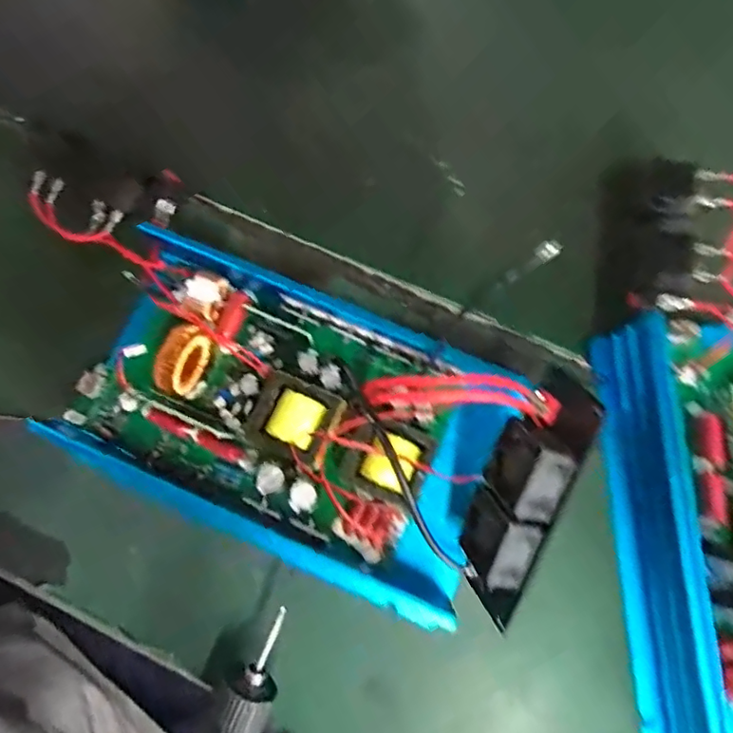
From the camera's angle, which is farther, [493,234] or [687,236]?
[493,234]

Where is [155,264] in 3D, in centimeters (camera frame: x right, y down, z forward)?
(-13.3, -6.4, 35.7)

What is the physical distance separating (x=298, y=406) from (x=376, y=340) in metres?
0.06

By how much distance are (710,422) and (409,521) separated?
18.8 centimetres

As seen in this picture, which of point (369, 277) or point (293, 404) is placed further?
point (369, 277)

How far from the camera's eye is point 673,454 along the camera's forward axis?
33.7cm

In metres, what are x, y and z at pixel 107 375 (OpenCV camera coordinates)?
(-0.165, 0.006, 0.363)

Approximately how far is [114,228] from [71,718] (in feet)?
1.12

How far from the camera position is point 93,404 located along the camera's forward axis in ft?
1.18

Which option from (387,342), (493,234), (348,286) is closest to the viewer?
(387,342)

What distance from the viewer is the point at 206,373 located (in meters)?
0.37

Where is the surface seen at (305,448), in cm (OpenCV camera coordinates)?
(-3.5, 4.7, 32.6)

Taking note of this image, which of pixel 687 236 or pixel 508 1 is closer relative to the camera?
pixel 687 236

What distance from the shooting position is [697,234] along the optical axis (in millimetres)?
398

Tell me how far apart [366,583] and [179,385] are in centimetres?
16.3

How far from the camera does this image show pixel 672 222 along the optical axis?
400 mm

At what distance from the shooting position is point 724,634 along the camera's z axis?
0.33m

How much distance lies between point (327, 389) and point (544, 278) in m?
0.25

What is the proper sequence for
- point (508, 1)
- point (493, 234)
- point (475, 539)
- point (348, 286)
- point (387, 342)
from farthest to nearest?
point (508, 1), point (493, 234), point (348, 286), point (387, 342), point (475, 539)

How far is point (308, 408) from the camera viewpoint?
331mm

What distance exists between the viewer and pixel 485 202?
1.483 feet

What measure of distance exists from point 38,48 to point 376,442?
0.34 metres

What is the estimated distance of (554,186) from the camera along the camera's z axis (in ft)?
1.49
